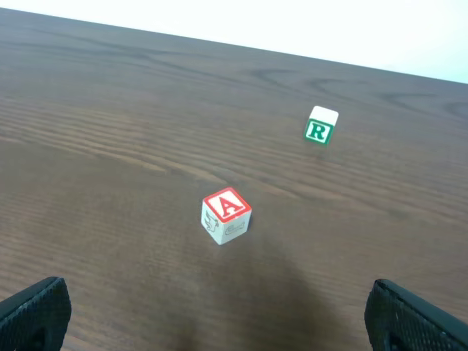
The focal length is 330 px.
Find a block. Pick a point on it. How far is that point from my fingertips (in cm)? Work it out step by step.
Where the fingertips would meet: pixel (212, 295), depth ≈ 9.5 cm
Block: pixel (227, 209), depth ≈ 26.2 cm
Ahead = object depth - fingertip depth = 26.2 - 9.5 = 16.7 cm
Right of the fingertips ≈ 1.0 cm
Down from the fingertips ≈ -1.0 cm
Straight-line distance = sqrt(ahead^2 + right^2 + down^2) = sqrt(16.7^2 + 1.0^2 + (-1.0)^2) = 16.8 cm
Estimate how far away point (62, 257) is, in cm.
25.2
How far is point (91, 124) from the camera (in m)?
0.378
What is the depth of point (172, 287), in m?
0.242
